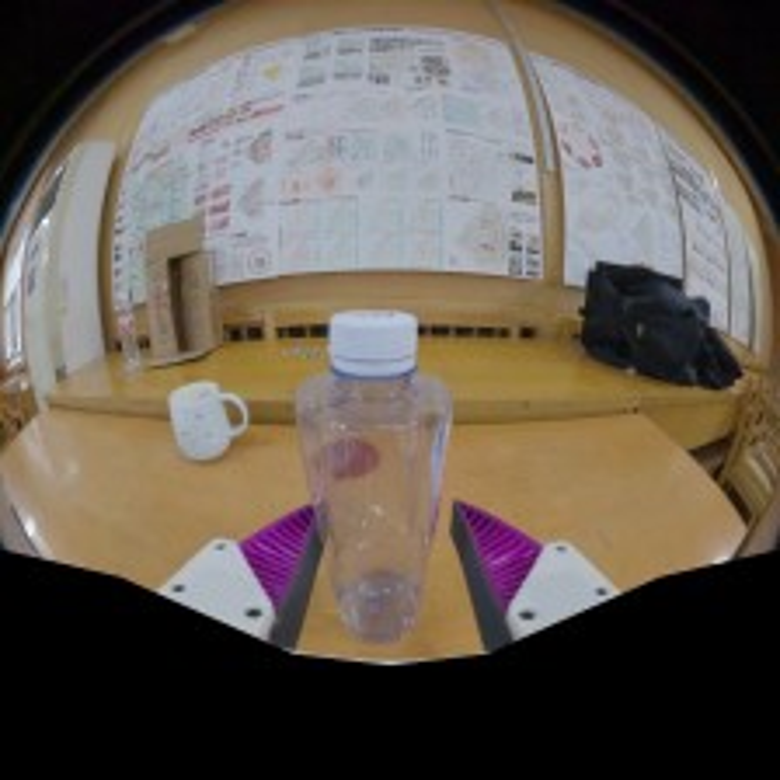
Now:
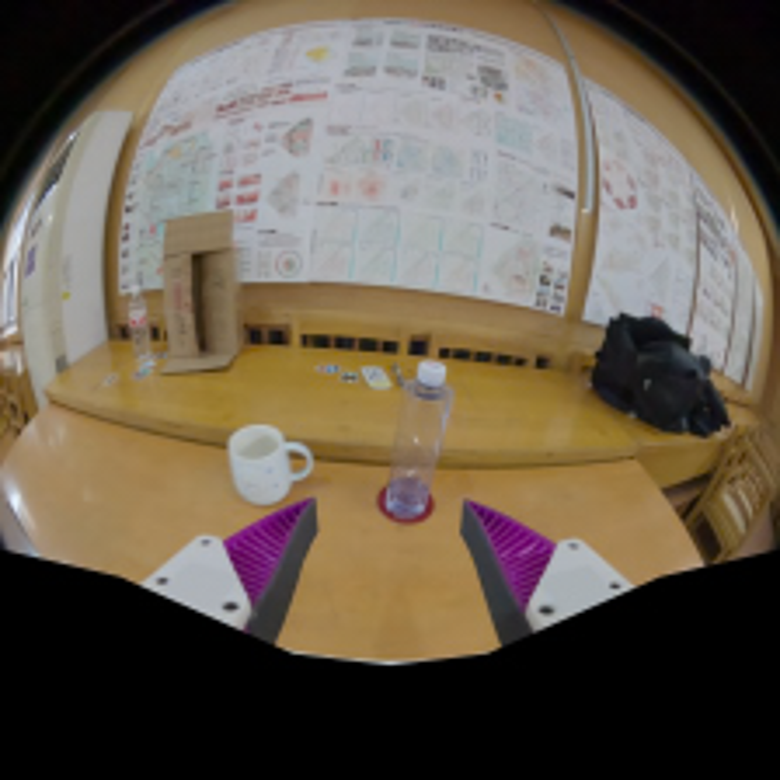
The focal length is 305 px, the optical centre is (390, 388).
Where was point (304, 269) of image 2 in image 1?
[274, 264]
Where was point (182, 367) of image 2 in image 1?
[163, 361]
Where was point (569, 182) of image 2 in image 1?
[525, 148]
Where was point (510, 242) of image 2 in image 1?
[471, 212]
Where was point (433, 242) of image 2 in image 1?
[393, 222]
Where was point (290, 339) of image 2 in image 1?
[266, 332]
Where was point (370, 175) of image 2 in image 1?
[328, 170]
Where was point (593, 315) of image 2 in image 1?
[575, 277]
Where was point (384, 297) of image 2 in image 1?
[353, 282]
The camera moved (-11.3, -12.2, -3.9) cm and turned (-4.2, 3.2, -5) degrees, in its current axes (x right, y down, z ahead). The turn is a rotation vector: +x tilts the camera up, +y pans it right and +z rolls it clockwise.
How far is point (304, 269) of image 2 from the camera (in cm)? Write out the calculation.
Match in image 1: (274, 264)
Lens distortion: too large to triangulate
Estimated depth ≈ 82.1 cm
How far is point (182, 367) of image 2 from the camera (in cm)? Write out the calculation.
Match in image 1: (163, 361)
Lens distortion: too large to triangulate
Estimated depth ≈ 66.6 cm
